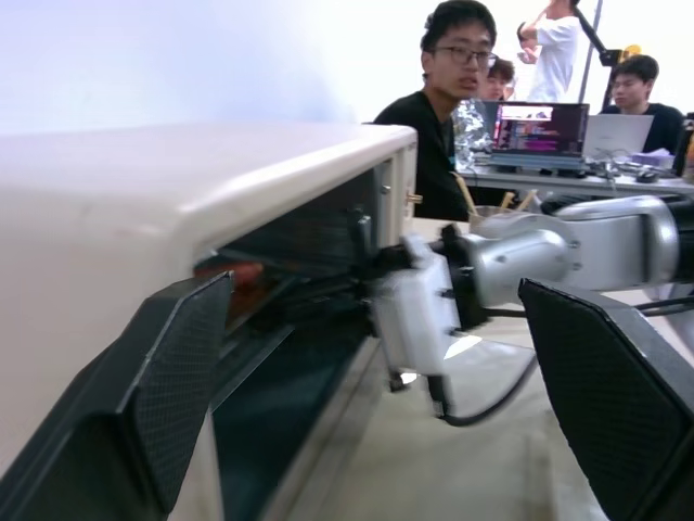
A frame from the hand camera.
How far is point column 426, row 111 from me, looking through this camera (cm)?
101.6 centimeters
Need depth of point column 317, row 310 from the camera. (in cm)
25.0 centimeters
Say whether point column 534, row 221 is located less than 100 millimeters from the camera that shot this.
no
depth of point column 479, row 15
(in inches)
37.2 inches
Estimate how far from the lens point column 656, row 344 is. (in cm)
6.7 centimeters
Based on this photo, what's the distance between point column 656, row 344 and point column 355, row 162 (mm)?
180 millimeters
